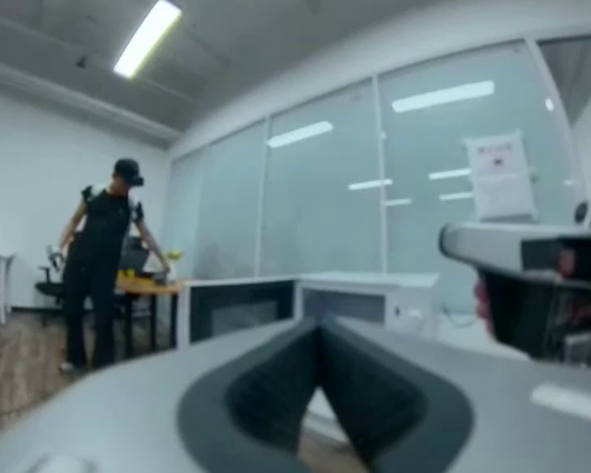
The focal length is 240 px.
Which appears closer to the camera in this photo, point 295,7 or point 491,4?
point 491,4

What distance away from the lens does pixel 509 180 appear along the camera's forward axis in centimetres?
97.2

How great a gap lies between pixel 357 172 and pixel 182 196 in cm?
234.3

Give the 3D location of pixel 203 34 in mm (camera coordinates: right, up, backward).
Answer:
(-1147, 2326, -2222)

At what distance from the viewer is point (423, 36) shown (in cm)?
124.1

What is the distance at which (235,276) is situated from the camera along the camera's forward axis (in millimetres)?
2176

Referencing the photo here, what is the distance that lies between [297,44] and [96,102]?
249.1 cm

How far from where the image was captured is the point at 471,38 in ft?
3.401

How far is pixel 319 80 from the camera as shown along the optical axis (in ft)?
5.798

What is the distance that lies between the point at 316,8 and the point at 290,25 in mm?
362

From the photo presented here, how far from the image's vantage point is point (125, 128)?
289.7 cm

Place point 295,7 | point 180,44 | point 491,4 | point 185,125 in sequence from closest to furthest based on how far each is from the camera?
point 491,4
point 295,7
point 180,44
point 185,125

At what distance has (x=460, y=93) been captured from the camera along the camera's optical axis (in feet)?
3.666

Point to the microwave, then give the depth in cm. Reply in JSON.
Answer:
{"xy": [353, 300], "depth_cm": 83.5}

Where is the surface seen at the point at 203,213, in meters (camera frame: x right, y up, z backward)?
(-1.011, 0.241, -2.599)

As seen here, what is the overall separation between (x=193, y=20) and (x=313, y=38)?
4.715 feet

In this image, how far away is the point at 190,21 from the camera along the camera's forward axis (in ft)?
6.629

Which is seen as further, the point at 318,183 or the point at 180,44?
the point at 180,44
